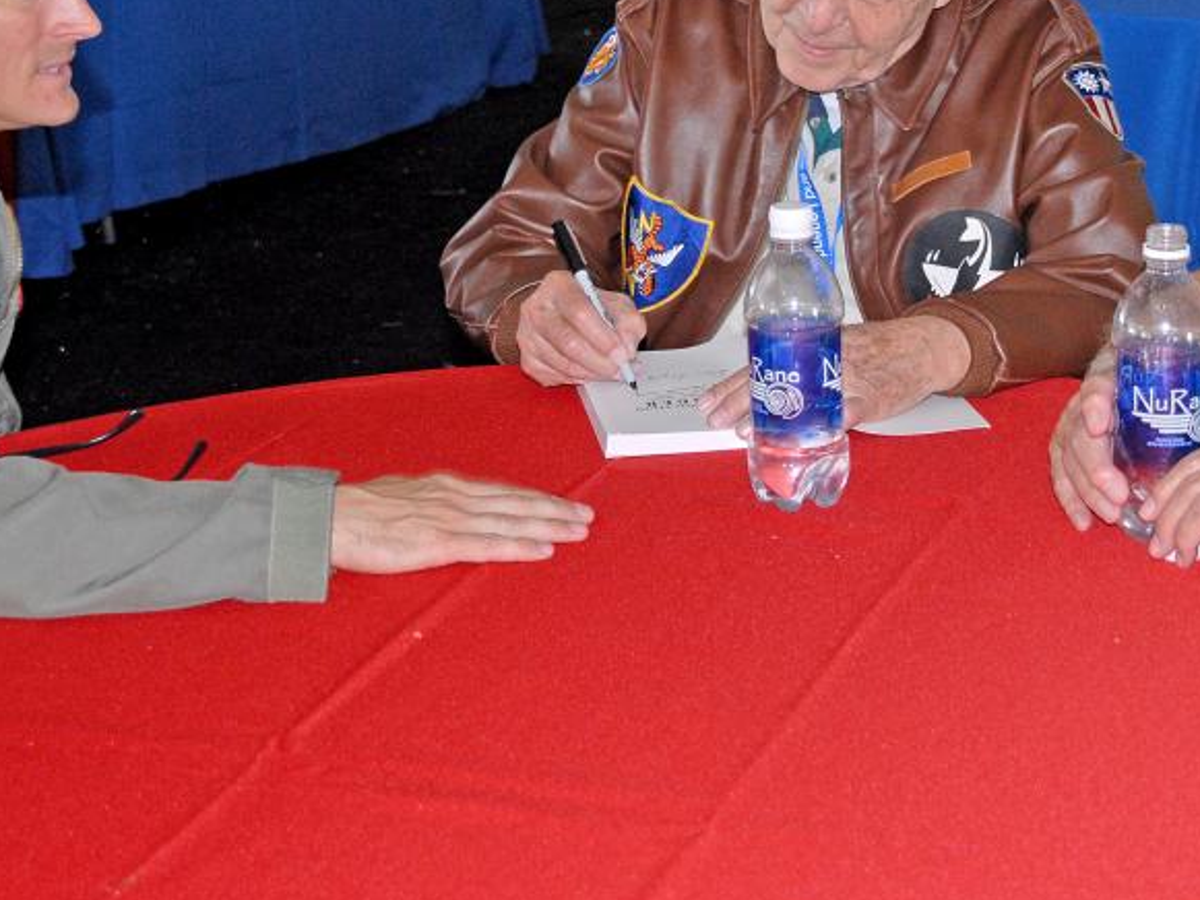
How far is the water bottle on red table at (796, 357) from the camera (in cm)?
163.1
